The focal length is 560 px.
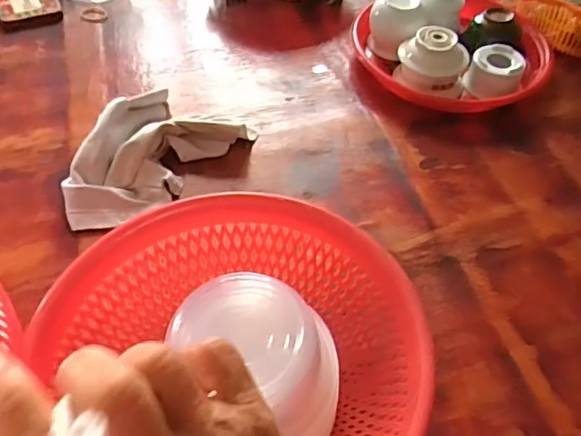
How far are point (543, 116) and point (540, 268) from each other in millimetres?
228

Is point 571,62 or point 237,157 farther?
point 571,62

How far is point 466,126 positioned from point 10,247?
48.8 centimetres

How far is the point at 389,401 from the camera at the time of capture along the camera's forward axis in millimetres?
391

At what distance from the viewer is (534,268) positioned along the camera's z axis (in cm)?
50.7

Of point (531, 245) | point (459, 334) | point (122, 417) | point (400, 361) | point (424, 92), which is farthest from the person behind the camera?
point (424, 92)

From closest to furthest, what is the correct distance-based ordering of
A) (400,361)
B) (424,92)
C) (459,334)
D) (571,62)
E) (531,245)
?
(400,361), (459,334), (531,245), (424,92), (571,62)

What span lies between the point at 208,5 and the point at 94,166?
1.179ft

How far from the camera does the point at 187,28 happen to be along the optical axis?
0.752m

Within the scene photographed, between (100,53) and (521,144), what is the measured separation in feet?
1.713

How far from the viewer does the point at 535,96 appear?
65.3 centimetres

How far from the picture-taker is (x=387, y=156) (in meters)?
0.606

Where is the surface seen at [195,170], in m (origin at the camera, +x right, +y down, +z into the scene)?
(-0.099, -0.051, 0.598)

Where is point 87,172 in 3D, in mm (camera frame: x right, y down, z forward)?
(-196, -44, 553)

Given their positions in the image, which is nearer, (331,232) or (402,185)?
(331,232)

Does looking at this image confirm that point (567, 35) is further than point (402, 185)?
Yes

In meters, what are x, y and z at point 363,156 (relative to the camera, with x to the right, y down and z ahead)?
(0.081, -0.068, 0.608)

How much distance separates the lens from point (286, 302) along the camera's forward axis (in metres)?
0.338

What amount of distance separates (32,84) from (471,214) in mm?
523

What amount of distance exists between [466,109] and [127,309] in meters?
0.423

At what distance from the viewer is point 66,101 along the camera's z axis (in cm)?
65.9

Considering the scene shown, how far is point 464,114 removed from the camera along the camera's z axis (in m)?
0.642

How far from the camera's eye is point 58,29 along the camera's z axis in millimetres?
750
